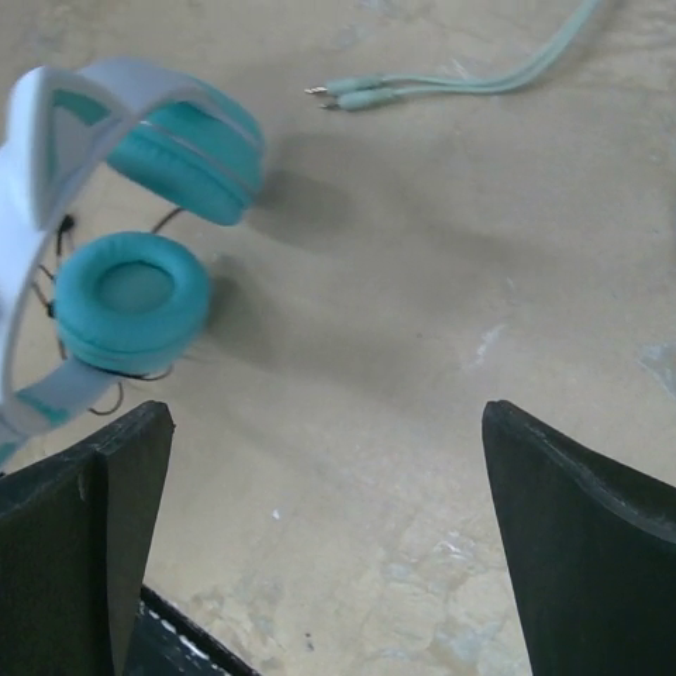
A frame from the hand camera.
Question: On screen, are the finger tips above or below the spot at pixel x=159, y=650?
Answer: In the frame, the finger tips are above the spot at pixel x=159, y=650.

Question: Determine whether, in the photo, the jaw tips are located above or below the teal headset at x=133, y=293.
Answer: In the photo, the jaw tips are below the teal headset at x=133, y=293.

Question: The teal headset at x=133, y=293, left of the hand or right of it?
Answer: In this image, the teal headset at x=133, y=293 sits on the gripper's left.

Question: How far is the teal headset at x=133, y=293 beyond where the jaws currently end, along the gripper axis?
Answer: The forward distance from the fingertips along the gripper's pointing direction to the teal headset at x=133, y=293 is 15.6 centimeters.

